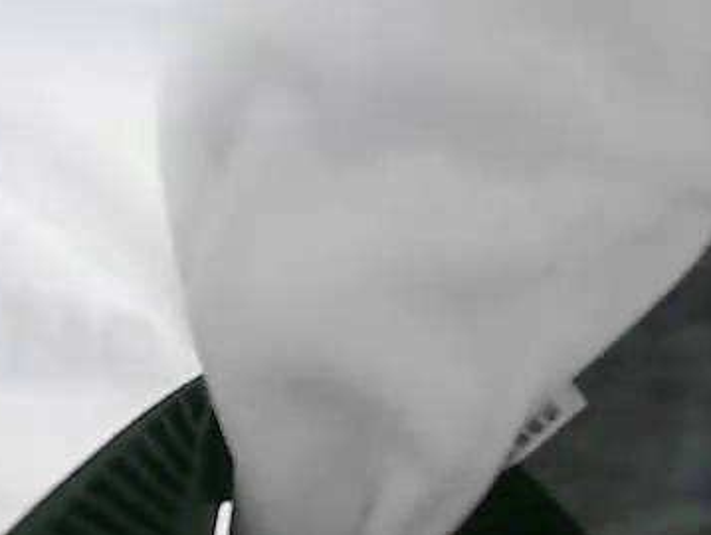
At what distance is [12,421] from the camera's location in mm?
177

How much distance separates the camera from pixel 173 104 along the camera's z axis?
154 millimetres

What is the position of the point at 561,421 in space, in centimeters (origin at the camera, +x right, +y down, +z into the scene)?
(3.9, 2.9, 16.8)

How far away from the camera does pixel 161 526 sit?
0.106m

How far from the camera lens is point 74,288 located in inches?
6.57

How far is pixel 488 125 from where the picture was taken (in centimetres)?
14.4

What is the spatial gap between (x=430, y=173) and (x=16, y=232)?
0.078m

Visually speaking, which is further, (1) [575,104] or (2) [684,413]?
(2) [684,413]

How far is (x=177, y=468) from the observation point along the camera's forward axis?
0.117 meters

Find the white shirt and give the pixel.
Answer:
(309, 165)

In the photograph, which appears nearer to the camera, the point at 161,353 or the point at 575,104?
the point at 575,104

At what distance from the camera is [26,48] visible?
0.154m

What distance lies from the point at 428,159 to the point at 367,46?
21 mm

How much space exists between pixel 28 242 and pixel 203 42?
5.0cm

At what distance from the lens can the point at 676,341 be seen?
16.2cm

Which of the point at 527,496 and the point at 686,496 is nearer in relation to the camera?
the point at 527,496

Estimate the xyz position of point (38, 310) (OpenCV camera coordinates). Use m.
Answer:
(-0.060, 0.008, 0.169)
